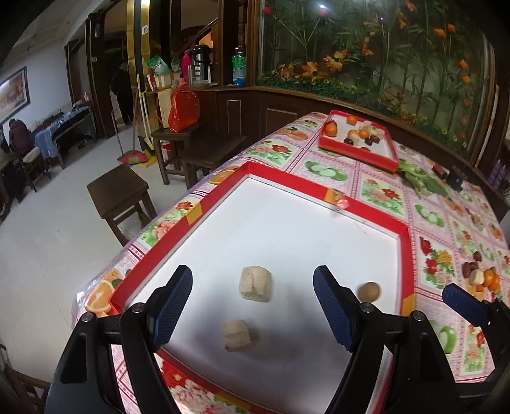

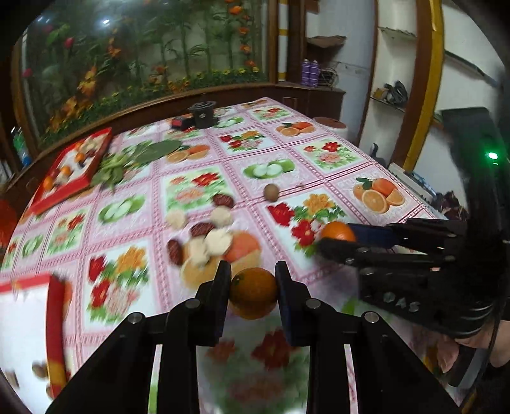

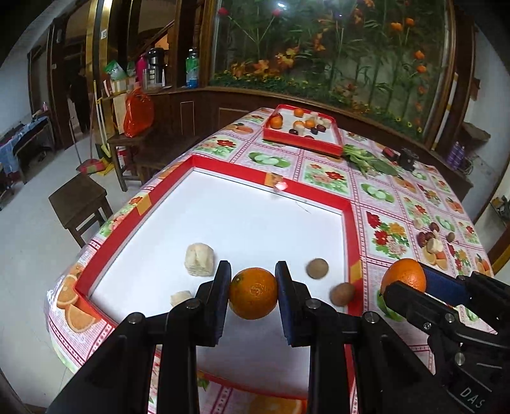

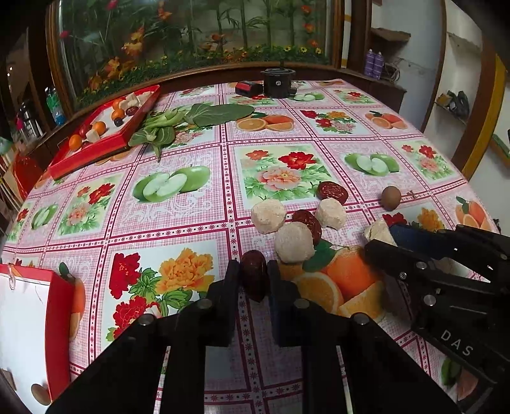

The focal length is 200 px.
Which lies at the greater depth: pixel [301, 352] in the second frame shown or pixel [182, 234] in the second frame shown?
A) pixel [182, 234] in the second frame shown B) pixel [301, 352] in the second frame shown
A
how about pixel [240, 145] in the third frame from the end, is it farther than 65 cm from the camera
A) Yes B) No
B
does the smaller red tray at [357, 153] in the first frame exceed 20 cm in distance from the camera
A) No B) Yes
B
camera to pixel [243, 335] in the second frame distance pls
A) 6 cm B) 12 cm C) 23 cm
B
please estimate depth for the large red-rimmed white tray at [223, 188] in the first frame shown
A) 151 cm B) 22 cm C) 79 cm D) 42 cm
B
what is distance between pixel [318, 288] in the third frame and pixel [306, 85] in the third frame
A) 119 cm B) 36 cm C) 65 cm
A
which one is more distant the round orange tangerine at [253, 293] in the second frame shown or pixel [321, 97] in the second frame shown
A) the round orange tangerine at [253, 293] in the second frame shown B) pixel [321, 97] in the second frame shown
B
